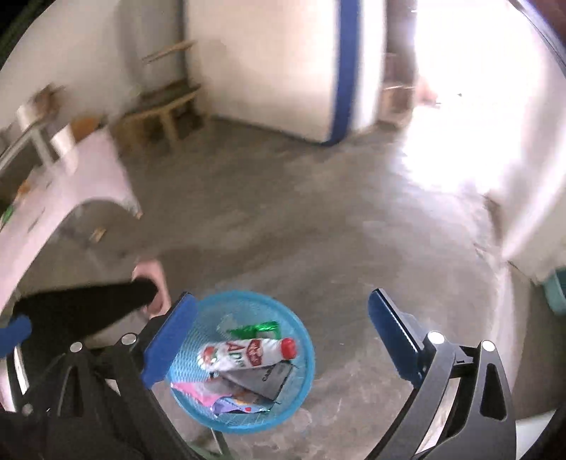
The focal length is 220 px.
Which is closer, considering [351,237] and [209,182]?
[351,237]

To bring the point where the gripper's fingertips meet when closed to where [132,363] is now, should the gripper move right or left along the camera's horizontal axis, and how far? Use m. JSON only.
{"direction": "left", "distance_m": 0.052}

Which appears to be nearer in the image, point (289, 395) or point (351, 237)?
point (289, 395)

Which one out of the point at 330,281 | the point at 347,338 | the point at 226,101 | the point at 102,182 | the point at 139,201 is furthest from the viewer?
the point at 226,101

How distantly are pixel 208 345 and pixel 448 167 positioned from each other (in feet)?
4.65

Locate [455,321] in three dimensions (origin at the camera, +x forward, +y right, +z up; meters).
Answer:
(0.455, 0.529, -0.262)

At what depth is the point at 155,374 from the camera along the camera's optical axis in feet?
0.21

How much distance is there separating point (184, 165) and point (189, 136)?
0.48m

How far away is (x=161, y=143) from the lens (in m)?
1.40

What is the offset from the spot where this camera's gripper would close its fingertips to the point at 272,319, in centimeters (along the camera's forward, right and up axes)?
(25.5, -1.4, -12.2)

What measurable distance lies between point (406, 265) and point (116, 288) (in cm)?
82.5

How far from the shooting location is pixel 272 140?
3.915 feet

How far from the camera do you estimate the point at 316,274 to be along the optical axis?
621 mm

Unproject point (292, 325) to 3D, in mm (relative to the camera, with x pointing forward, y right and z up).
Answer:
(338, 21, -150)

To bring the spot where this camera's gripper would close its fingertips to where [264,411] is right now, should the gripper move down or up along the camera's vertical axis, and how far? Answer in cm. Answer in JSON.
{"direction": "down", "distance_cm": 26.4}

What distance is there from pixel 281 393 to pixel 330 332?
25.1 centimetres

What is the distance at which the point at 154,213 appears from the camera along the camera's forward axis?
0.86 m

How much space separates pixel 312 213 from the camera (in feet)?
2.56

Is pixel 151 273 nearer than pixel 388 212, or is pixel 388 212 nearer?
pixel 151 273

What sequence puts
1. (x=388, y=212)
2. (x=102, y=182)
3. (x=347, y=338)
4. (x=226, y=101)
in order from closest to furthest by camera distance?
1. (x=102, y=182)
2. (x=347, y=338)
3. (x=388, y=212)
4. (x=226, y=101)

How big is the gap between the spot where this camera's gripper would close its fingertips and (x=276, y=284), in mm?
493

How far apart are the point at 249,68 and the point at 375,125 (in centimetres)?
93.6

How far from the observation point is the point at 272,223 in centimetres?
76.2

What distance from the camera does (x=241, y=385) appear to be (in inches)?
12.97

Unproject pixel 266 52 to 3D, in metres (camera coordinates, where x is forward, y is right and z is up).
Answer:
(0.873, -0.070, 0.981)

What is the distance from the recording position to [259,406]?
273mm

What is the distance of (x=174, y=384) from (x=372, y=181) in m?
0.97
